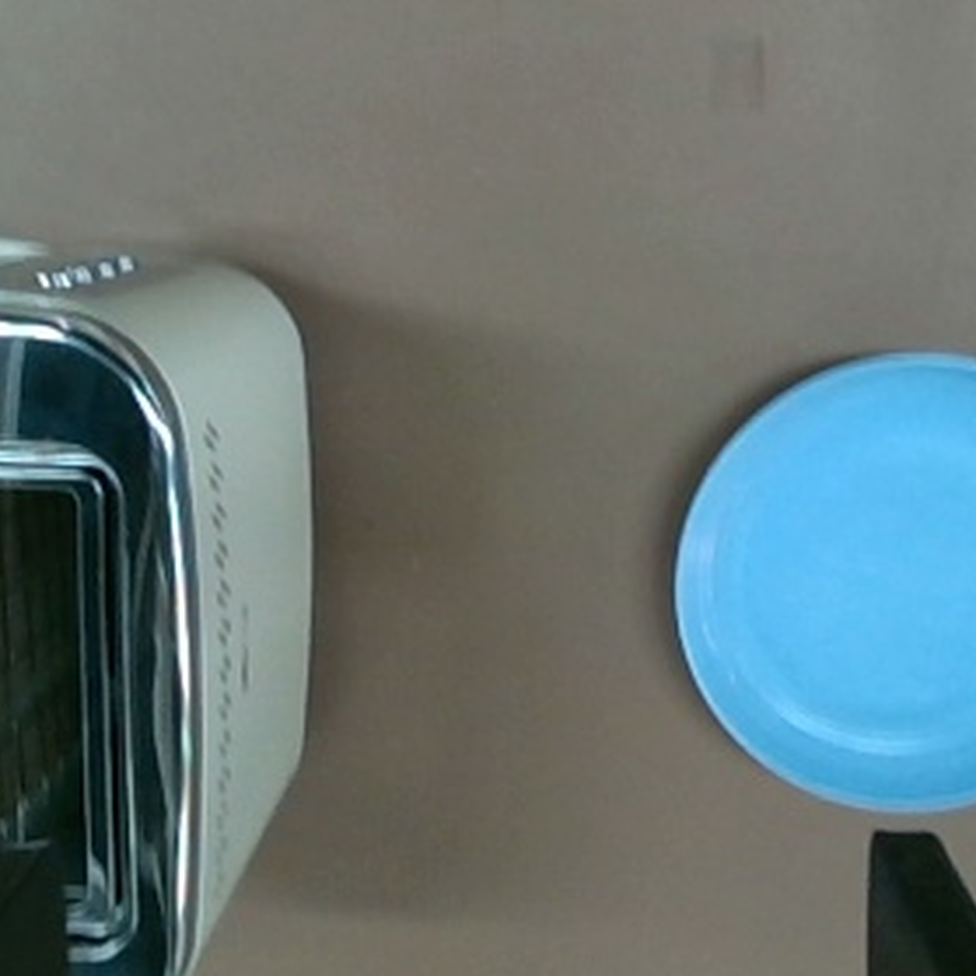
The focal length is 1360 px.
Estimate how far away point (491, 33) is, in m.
0.561
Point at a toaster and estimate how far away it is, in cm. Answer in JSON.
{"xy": [12, 488], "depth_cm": 40.6}
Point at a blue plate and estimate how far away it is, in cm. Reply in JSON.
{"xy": [914, 550], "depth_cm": 58.2}
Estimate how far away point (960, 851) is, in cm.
60.9
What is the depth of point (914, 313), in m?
0.573
